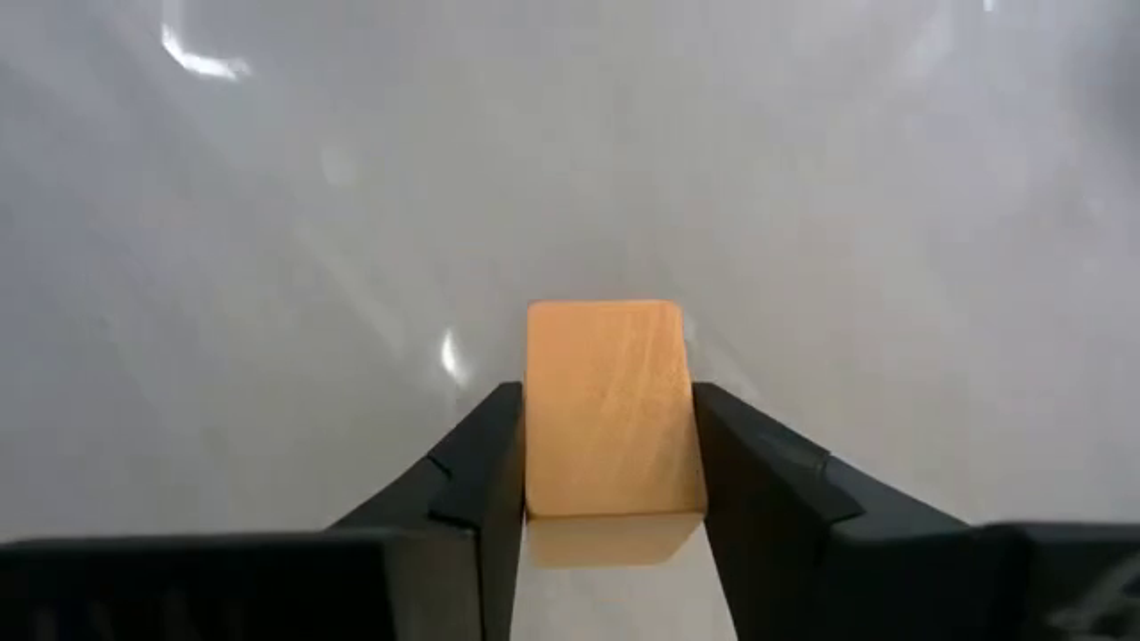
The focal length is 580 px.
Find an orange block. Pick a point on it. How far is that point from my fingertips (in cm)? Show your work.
Where the fingertips would meet: at (623, 417), depth ≈ 10.9 cm
Orange block: at (606, 408), depth ≈ 10.0 cm
Ahead = object depth - fingertip depth = 10.0 - 10.9 = -0.9 cm
Right of the fingertips ≈ -0.4 cm
Down from the fingertips ≈ -0.3 cm
Distance = sqrt(ahead^2 + right^2 + down^2) = sqrt((-0.9)^2 + (-0.4)^2 + (-0.3)^2) = 1.0 cm
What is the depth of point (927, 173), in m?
0.161
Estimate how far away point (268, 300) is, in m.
0.156
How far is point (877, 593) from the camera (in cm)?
5.4
